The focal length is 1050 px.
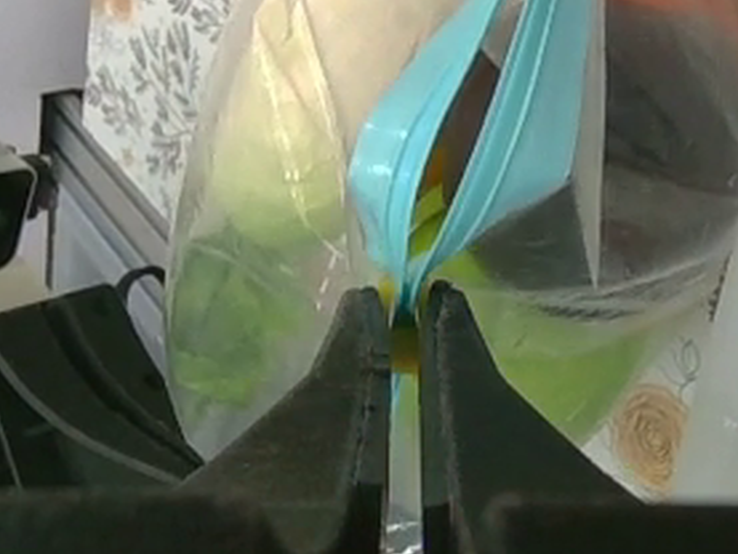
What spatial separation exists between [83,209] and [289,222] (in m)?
0.565

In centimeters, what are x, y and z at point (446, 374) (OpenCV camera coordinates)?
(0.8, 1.0, 10.9)

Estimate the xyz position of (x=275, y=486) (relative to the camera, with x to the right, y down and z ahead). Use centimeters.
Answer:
(-0.7, 1.6, 8.1)

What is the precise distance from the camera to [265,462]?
8.7 cm

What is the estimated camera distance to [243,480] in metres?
0.083

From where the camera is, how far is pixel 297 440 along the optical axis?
9.2 cm

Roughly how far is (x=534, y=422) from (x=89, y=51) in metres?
0.625

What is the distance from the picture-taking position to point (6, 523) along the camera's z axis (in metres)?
0.035

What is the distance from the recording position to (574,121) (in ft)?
0.492

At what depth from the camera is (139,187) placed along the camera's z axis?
0.641 meters

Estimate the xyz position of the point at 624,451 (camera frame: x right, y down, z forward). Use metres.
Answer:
(0.087, 0.059, 0.360)

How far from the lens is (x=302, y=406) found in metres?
0.100

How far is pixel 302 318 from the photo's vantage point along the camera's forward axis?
0.189 m

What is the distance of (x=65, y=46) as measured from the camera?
0.705 meters

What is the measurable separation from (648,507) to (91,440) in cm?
30.4
